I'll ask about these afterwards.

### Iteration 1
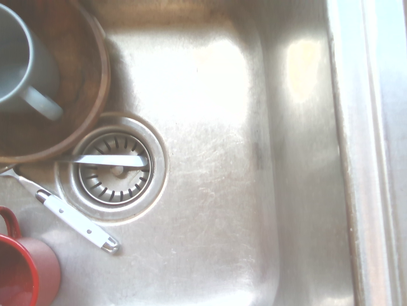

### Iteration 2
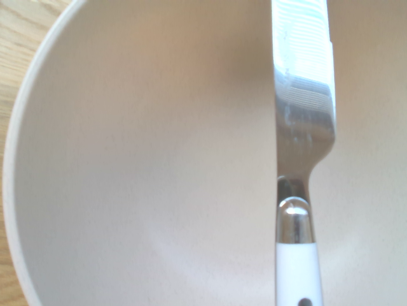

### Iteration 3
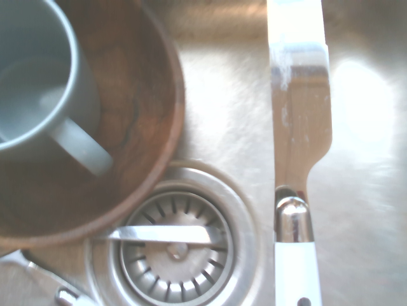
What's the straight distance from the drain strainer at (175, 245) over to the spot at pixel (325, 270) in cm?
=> 10 cm
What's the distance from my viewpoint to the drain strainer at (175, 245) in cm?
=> 27 cm
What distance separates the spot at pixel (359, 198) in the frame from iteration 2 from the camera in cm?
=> 21 cm
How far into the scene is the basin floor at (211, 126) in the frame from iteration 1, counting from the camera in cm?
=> 37 cm
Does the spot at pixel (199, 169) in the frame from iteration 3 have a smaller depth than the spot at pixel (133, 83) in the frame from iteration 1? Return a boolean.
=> true
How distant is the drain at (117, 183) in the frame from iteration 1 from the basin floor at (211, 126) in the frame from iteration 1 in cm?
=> 11 cm
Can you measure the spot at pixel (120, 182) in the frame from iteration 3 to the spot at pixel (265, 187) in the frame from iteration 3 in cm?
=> 10 cm
